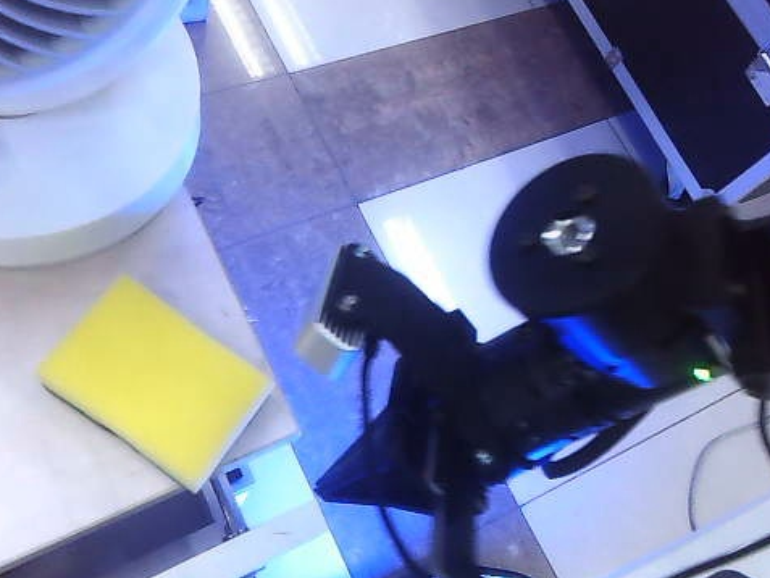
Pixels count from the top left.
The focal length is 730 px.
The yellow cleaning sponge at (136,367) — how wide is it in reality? 66 millimetres
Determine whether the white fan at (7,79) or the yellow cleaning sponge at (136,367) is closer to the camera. the white fan
